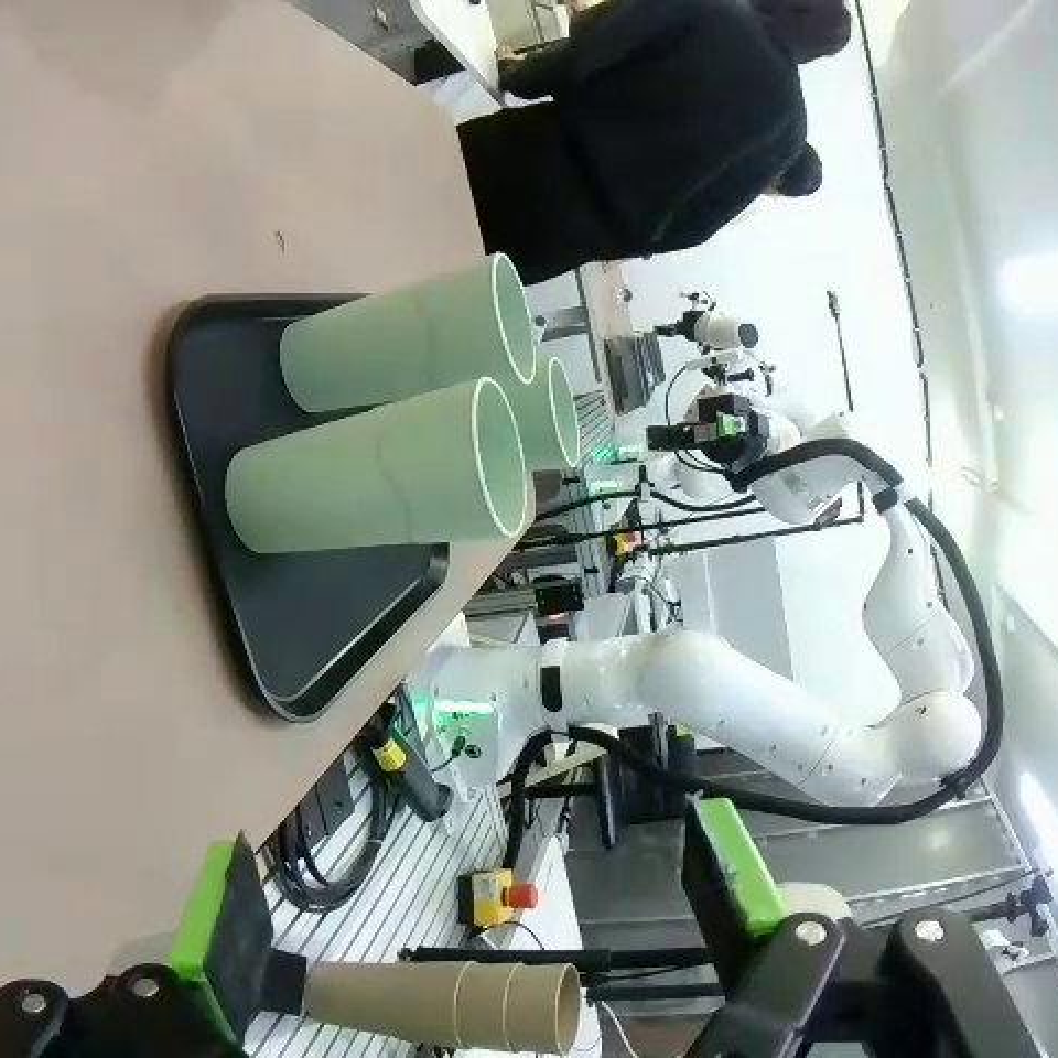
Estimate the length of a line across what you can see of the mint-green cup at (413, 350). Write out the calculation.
Actual span ~ 16.9 cm
Endpoints: (290, 390), (529, 313)
Span in the image = sqrt((529 - 290)**2 + (390 - 313)**2) = 251 px
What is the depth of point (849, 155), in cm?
301.0
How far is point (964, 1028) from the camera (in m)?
0.065
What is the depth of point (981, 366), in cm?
343.5
